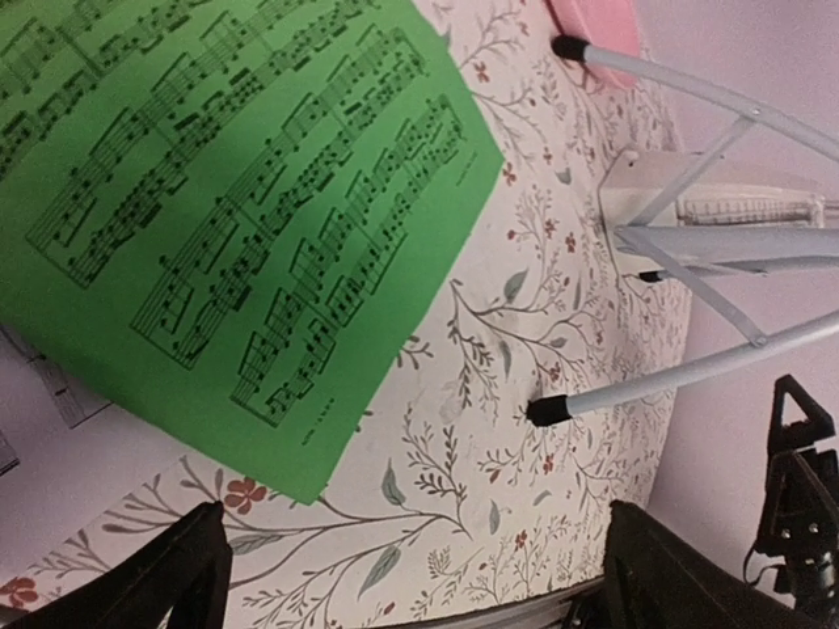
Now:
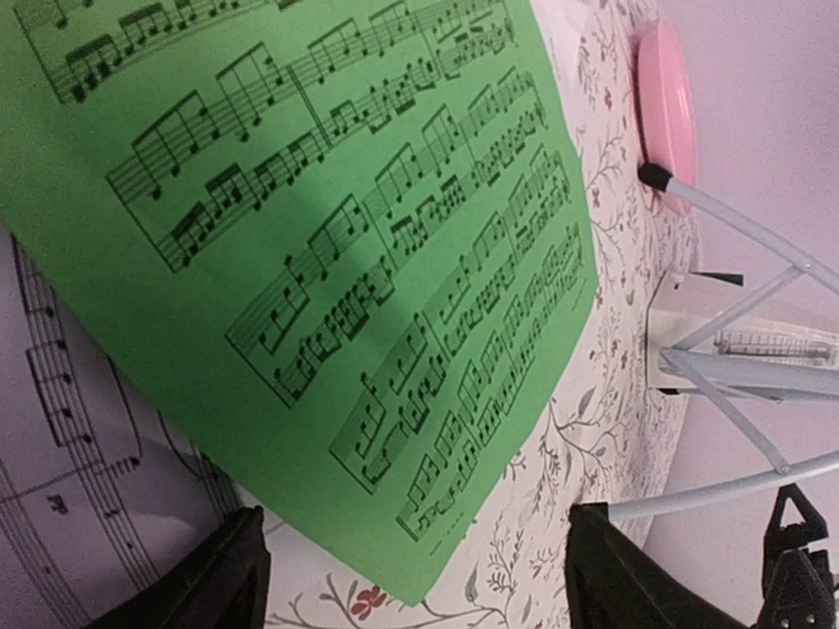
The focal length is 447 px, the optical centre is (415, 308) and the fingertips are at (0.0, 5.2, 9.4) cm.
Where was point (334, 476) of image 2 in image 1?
[141, 350]
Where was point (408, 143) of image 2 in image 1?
[185, 52]
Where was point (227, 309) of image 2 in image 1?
[26, 218]
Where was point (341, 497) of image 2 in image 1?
[153, 371]
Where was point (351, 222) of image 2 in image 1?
[130, 129]
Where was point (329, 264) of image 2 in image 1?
[112, 167]
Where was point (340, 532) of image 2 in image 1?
[166, 410]
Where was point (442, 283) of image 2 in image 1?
[247, 167]
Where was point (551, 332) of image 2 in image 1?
[428, 207]
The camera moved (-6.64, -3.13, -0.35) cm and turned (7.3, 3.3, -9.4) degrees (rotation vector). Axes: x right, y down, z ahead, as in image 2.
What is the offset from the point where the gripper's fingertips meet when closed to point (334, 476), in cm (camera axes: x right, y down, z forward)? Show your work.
Same point in image 1: (141, 350)
Lens distortion: too large to triangulate
Depth by eye ≈ 11.6 cm
Right of the camera ≈ -2.2 cm
Down from the camera ≈ 4.6 cm
Offset = (right, down, depth) − fingertips = (-2.2, 4.6, 11.6) − (0.0, 5.2, 9.4) = (-2.2, -0.6, 2.2) cm
If I closed now, would that point be between the fingertips? no
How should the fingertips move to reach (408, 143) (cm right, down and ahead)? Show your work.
Same point in image 1: (185, 52)
Lens distortion: too large to triangulate
Depth by eye ≈ 12.6 cm
Right of the camera ≈ -0.2 cm
Down from the camera ≈ -4.9 cm
Offset = (right, down, depth) − fingertips = (-0.2, -4.9, 12.6) − (0.0, 5.2, 9.4) = (-0.2, -10.1, 3.2) cm
If I closed now, would that point be between the fingertips? no
